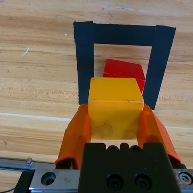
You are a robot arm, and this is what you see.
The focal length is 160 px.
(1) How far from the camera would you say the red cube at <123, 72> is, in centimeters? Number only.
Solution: 15.4
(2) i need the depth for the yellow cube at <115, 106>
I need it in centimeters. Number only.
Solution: 11.6
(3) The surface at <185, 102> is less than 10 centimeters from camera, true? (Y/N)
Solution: N
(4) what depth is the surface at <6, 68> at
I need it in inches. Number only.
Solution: 8.0
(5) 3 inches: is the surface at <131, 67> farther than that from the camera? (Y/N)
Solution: Y
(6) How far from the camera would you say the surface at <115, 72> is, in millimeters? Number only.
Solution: 153
